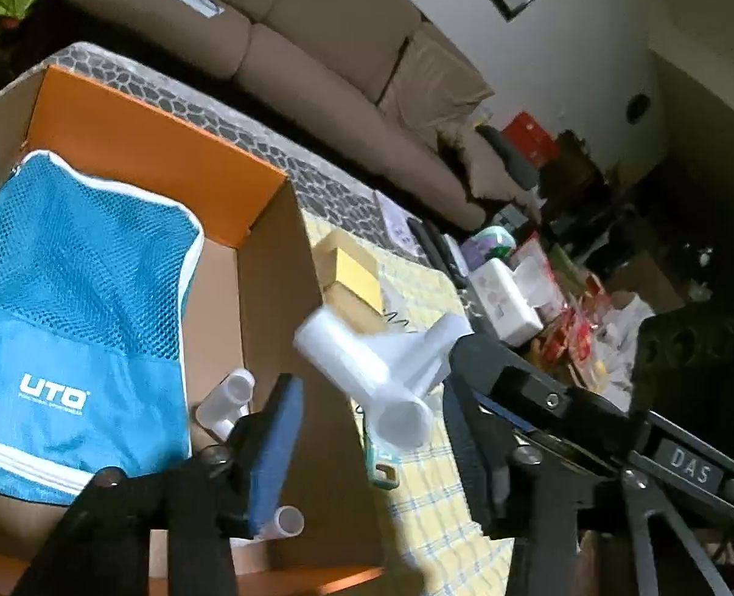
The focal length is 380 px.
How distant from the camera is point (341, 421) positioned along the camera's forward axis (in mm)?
194

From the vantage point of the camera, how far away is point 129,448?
0.148m

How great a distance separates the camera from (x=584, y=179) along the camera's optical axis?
7.234ft

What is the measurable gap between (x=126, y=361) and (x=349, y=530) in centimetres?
14.6

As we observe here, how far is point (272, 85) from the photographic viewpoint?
886mm

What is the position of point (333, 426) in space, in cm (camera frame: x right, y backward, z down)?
(-1.9, -19.6, 7.0)

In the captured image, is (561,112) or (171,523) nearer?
(171,523)

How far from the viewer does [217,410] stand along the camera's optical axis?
0.657ft

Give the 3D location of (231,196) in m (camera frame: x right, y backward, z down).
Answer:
(-0.113, -0.291, -0.084)

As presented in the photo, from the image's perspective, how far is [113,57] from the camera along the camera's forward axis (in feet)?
1.151

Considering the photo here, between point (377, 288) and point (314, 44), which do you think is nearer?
point (377, 288)

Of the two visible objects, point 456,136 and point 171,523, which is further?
point 456,136

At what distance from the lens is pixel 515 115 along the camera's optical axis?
6.855 feet

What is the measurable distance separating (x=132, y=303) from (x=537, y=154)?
2.402 meters

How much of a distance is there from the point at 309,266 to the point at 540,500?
0.212 m

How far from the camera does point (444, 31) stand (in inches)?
60.38

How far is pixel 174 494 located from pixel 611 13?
2956 mm

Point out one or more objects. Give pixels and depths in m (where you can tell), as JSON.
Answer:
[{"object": "white connector", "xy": [369, 365]}, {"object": "orange box", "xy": [157, 138], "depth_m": 0.231}, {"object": "blue pouch", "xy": [53, 322], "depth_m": 0.150}]
